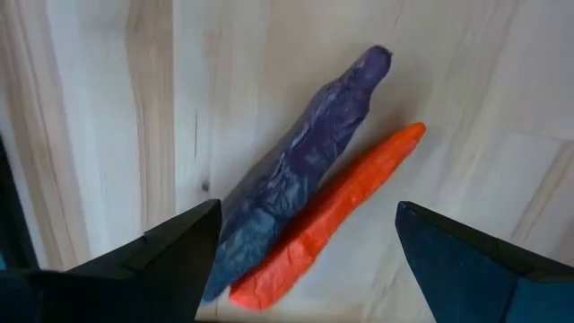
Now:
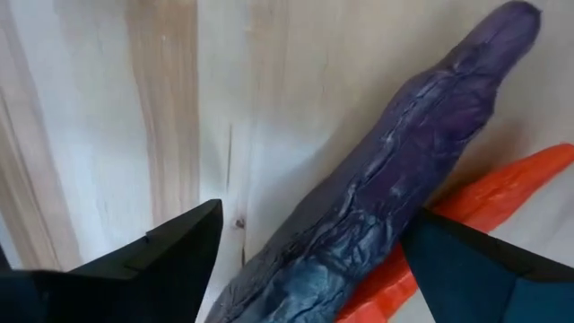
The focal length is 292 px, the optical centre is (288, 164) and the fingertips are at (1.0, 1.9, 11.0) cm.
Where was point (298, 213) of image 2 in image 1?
[245, 176]
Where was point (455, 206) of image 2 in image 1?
[354, 169]
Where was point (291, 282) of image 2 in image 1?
[238, 221]
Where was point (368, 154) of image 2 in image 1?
[293, 134]
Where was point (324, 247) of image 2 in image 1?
[261, 195]
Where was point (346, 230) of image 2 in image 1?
[277, 184]
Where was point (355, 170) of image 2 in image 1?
[285, 144]
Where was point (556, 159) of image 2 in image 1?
[413, 134]
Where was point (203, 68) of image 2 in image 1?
[176, 75]
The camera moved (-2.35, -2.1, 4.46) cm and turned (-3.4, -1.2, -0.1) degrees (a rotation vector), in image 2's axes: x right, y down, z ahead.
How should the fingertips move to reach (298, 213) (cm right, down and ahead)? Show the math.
Same point in image 1: (245, 176)
Lens distortion: small
With the camera's turn undone = (245, 176) rotated by (3.4, 1.2, 0.1) degrees = (251, 159)
Shift in y = 159 - 213 = -54 px
Pixels from centre = 159 - 164 = -5 px
Depth = (focal length · move down - pixels from centre · move ahead) / shift = (292 · (-2.1) - (-5) · 4.46) / (-54) = (-613.2 - (-22.3)) / (-54) = -590.9 / (-54) = 10.9 cm
Right of the camera = (x - centre x) · depth / focal length = (298 - 288) · 10.9 / 292 = 0.4 cm
Down from the camera = (y - centre y) · depth / focal length = (213 - 164) · 10.9 / 292 = 1.8 cm
Offset = (right, down, depth) - fingertips = (0.4, 1.8, 10.9) - (1.0, 1.9, 11.0) = (-0.6, -0.1, -0.1) cm
Would the fingertips close on that exact spot? yes
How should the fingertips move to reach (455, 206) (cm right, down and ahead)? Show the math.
Same point in image 1: (354, 169)
Lens distortion: small
With the camera's turn undone = (354, 169) rotated by (3.4, 1.2, 0.1) degrees = (361, 152)
Shift in x = 361 - 455 = -94 px
Pixels from centre = 361 - 288 = 73 px
Depth = (focal length · move right - pixels from centre · move ahead) / shift = (292 · (-2.35) - 73 · 4.46) / (-94) = (-686.2 - 325.58) / (-94) = -1011.78 / (-94) = 10.8 cm
Right of the camera = (x - centre x) · depth / focal length = (455 - 288) · 10.8 / 292 = 6.2 cm
Down from the camera = (y - centre y) · depth / focal length = (206 - 164) · 10.8 / 292 = 1.6 cm
Offset = (right, down, depth) - fingertips = (6.2, 1.6, 10.8) - (1.0, 1.9, 11.0) = (5.2, -0.3, -0.2) cm
Would the fingertips close on that exact spot? no
